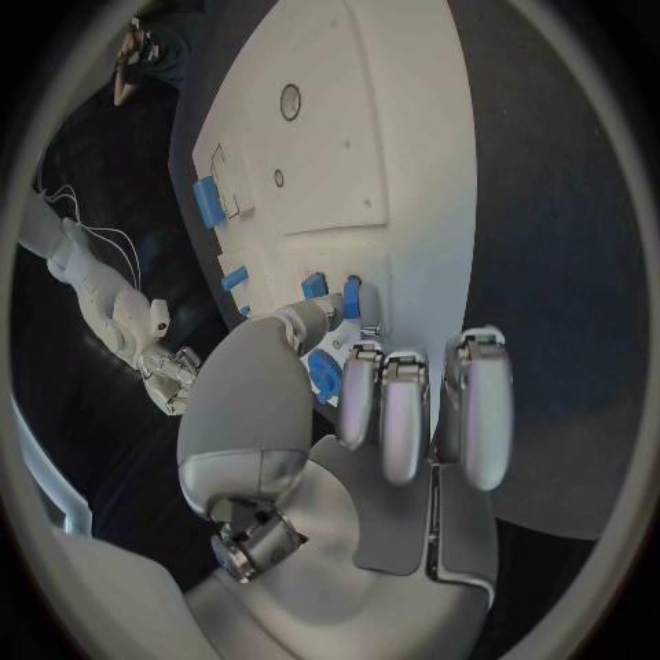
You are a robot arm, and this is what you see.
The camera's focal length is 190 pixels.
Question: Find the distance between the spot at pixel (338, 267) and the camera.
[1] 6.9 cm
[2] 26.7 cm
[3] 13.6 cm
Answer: 3

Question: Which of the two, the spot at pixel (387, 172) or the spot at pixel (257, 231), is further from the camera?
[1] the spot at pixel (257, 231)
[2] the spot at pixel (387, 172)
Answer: 1

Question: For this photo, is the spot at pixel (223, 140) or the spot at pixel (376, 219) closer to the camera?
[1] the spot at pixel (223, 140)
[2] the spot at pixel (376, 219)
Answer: 2

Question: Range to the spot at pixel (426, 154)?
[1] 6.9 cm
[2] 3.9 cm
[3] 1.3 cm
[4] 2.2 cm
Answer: 1

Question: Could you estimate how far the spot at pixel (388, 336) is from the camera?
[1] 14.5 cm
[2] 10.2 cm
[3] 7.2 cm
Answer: 1

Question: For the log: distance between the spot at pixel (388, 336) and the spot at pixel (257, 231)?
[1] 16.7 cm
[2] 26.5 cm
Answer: 1

